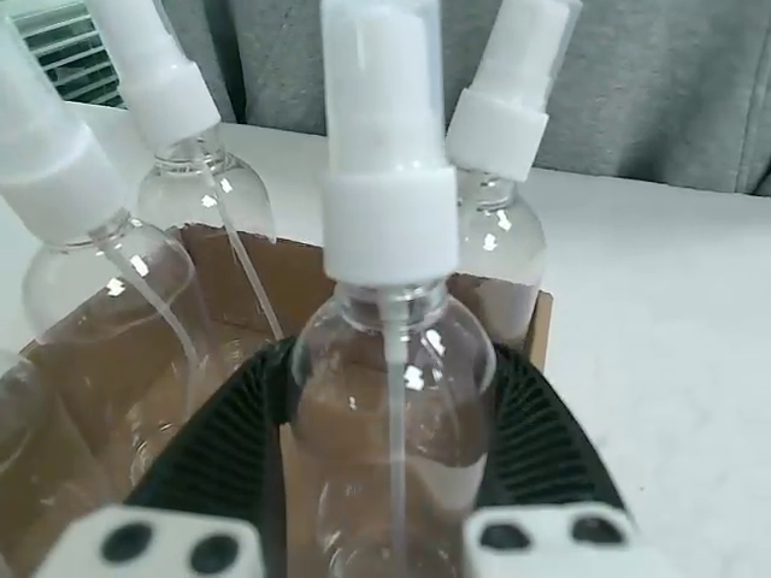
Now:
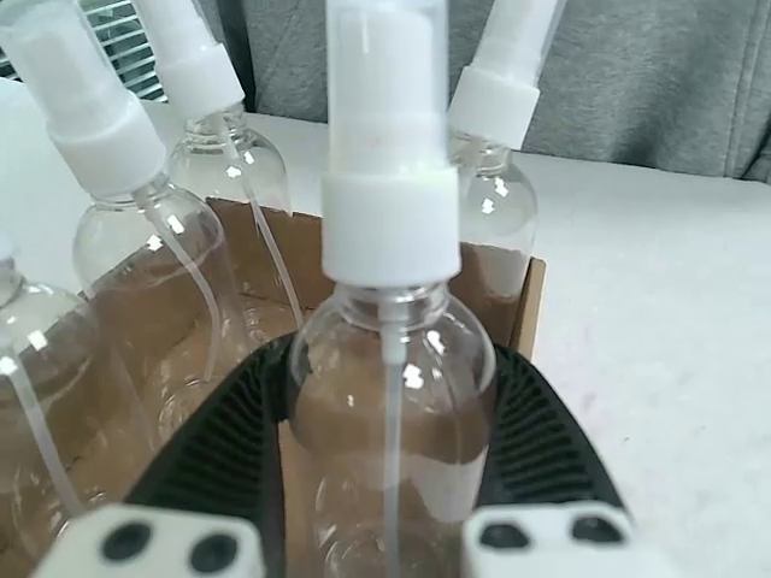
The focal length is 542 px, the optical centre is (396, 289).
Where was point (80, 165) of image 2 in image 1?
[25, 205]
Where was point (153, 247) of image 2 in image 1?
[114, 292]
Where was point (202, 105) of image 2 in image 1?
[174, 129]
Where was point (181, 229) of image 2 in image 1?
[146, 270]
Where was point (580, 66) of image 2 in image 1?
[584, 79]
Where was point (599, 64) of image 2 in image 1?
[604, 77]
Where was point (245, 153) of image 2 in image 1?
[221, 181]
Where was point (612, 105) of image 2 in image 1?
[618, 119]
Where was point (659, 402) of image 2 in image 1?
[674, 445]
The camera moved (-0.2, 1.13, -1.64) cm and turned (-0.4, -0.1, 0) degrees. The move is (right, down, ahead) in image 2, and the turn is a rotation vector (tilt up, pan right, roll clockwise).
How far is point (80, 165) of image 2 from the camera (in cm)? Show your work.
Same point in image 1: (25, 205)
Lens distortion: small
Corrected for the turn = (25, 205) rotated by (0.4, 0.1, 0) degrees = (26, 201)
Parallax in x = 26 - 80 = -54 px
Pixels from centre = 26 - 396 = -370 px
Depth = (focal length · move right - pixels from centre · move ahead) / parallax = (542 · (-0.2) - (-370) · (-1.64)) / (-54) = (-108.4 - 606.8) / (-54) = -715.2 / (-54) = 13.2 cm
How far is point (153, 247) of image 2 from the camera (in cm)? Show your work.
Same point in image 1: (114, 292)
Lens distortion: small
Corrected for the turn = (114, 292) rotated by (0.4, 0.1, 0) degrees = (115, 288)
Parallax in y = 288 - 247 = 41 px
Pixels from centre = 288 - 289 = -1 px
Depth = (focal length · move down - pixels from centre · move ahead) / parallax = (542 · 1.13 - (-1) · (-1.64)) / 41 = (612.46 - 1.64) / 41 = 610.82 / 41 = 14.9 cm
